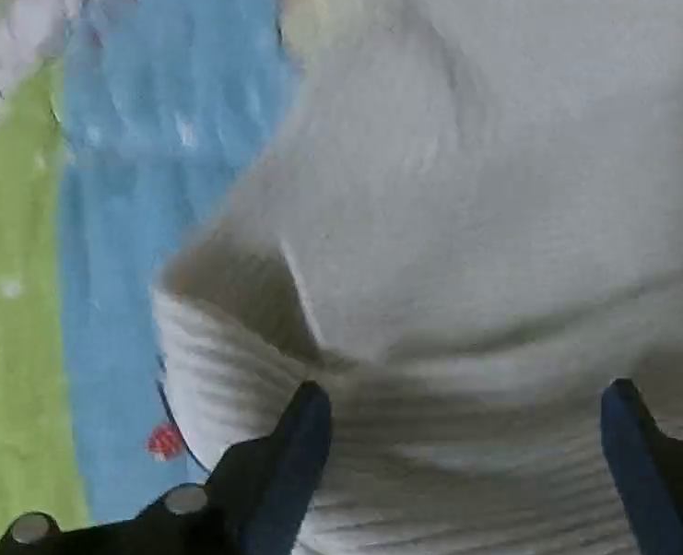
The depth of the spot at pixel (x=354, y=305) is 0.157 meters.
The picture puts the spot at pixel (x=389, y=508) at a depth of 0.123 meters.
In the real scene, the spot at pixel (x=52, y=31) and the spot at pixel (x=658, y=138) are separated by 0.299 meters, point to point.
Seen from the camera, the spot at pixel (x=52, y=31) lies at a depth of 0.263 meters.
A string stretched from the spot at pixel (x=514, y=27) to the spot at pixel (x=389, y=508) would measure 0.164 meters.
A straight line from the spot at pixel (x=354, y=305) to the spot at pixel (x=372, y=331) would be 0.009 meters long.
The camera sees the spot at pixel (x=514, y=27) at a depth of 0.183 meters.
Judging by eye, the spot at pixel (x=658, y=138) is 0.154 meters from the camera.
